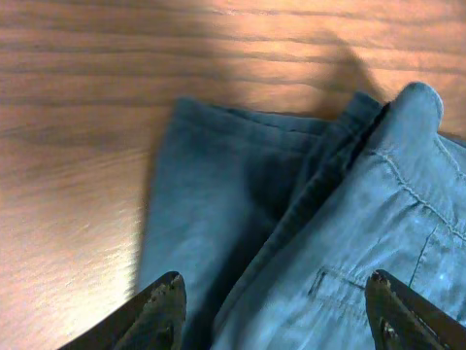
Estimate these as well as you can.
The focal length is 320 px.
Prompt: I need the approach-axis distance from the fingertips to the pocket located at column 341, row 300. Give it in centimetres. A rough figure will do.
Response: 7 centimetres.

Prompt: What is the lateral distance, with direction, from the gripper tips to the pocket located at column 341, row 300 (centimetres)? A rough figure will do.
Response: Right: 4 centimetres.

